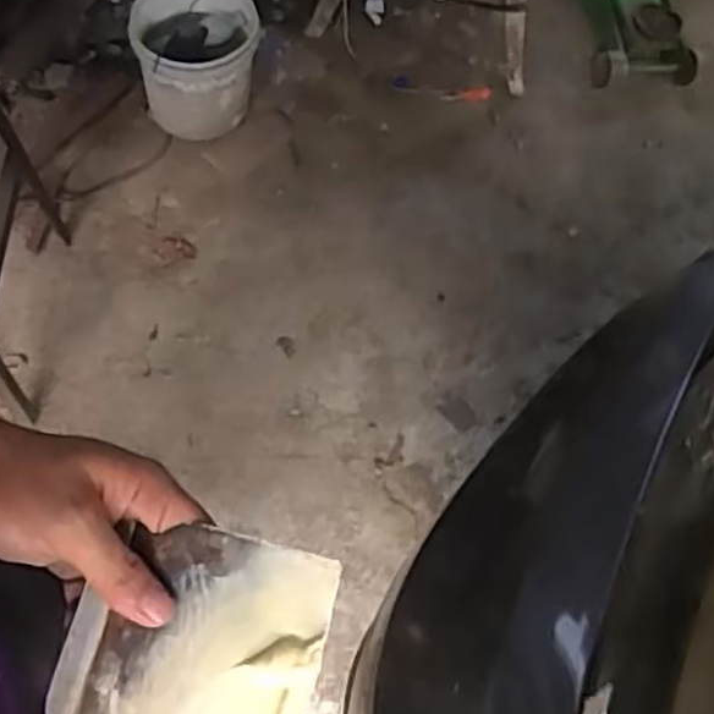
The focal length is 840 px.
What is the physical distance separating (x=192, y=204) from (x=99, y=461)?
1464mm

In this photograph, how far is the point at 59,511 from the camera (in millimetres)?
374

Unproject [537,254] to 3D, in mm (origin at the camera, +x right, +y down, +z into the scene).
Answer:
(390, -235, 1897)

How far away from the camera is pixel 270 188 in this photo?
1837 mm

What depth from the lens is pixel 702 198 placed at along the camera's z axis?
1934mm

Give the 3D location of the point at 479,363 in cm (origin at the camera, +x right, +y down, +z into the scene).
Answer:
(23.3, 0.6, 168.9)

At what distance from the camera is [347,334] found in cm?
166.5

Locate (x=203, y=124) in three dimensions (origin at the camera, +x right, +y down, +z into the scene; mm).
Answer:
(-370, -557, 1917)

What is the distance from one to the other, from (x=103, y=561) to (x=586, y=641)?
304 mm

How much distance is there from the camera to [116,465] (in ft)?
1.329

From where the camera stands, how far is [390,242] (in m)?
1.811

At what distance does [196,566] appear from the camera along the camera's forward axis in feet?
1.333

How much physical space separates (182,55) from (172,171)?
27.1 cm

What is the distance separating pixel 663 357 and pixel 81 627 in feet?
1.628

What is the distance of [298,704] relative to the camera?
38.3 cm

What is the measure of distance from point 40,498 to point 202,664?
0.107 m

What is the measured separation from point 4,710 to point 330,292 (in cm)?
130.3

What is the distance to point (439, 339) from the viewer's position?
1706mm
